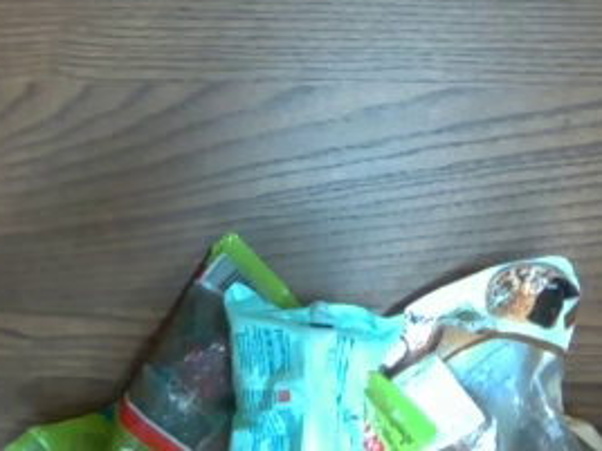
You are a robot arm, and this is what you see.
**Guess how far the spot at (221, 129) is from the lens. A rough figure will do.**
~38 centimeters

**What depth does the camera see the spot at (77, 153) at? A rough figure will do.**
~38 centimeters

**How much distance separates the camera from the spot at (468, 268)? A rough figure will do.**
~40 centimeters

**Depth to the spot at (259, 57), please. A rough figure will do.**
~38 centimeters

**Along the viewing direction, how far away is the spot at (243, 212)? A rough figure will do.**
~39 centimeters

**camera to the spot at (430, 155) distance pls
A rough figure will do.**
~39 centimeters

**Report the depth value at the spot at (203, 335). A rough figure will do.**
~36 centimeters

